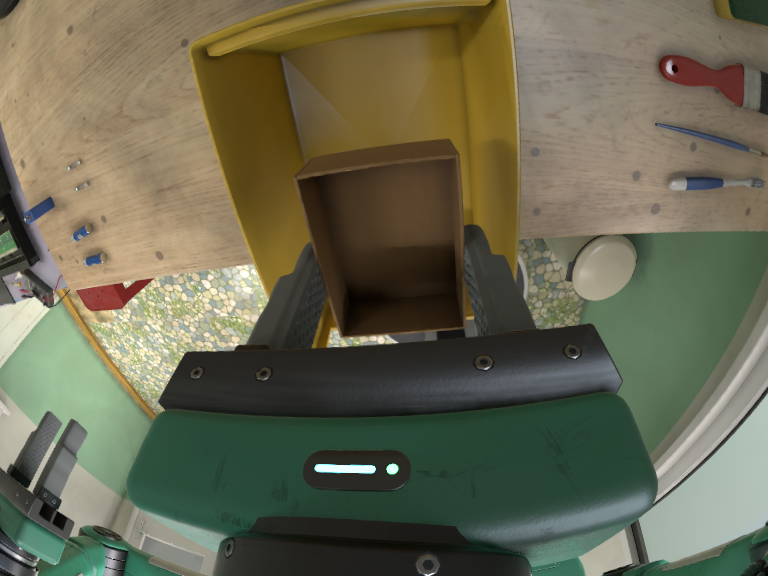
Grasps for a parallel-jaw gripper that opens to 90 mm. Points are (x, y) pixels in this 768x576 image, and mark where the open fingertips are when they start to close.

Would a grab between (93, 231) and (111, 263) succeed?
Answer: No

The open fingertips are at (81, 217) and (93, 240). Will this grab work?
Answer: Yes

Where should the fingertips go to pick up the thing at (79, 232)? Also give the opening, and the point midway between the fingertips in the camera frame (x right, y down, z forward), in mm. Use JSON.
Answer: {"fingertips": [[77, 220], [89, 242]], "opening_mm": 35, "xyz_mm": [-406, -77, 339]}

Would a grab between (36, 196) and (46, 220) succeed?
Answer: Yes

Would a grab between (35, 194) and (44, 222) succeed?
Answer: Yes

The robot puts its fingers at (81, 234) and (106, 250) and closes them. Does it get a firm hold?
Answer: No

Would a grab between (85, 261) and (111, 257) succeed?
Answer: Yes

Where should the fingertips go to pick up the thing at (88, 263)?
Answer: [[91, 246], [101, 268]]

